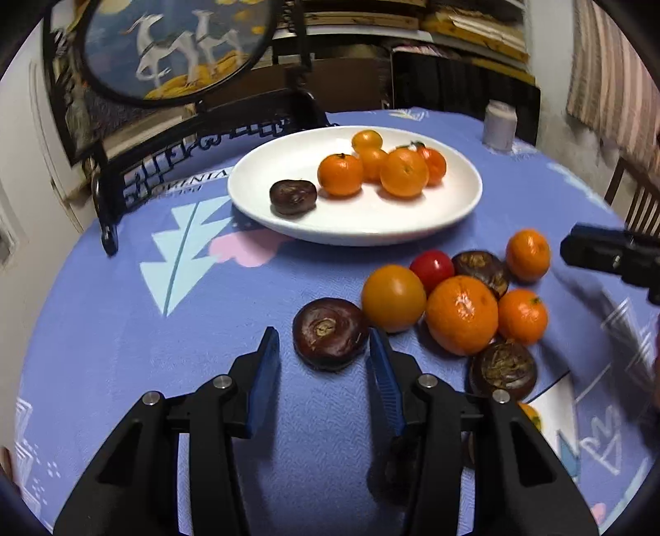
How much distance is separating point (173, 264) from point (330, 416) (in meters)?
0.181

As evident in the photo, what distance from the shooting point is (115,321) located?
0.516 feet

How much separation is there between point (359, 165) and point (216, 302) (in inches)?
6.76

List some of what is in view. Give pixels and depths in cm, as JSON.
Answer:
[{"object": "dark chestnut", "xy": [330, 332], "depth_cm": 12.8}, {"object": "orange tomato", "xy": [394, 297], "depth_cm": 12.6}, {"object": "white plate", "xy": [255, 181], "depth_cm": 25.1}, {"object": "red tomato", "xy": [432, 269], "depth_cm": 14.6}]

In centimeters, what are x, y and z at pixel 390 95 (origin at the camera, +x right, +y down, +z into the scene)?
(28.9, -78.8, 92.6)

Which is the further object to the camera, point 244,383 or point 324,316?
point 324,316

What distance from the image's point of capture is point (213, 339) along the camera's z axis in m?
0.147

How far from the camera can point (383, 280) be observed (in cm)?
13.1

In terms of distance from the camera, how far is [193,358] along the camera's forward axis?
138mm

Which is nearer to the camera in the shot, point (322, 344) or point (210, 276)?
point (322, 344)

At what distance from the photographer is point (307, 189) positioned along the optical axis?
0.207 meters

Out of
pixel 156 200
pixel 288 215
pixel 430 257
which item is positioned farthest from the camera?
pixel 156 200

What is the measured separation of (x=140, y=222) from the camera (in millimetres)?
259

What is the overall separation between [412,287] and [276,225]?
0.095 m

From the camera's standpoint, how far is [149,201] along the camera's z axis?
0.958 feet

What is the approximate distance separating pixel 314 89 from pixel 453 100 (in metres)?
1.651

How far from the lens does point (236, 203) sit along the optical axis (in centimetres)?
18.8

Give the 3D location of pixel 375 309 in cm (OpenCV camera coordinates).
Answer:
(2.5, 2.1, 12.9)
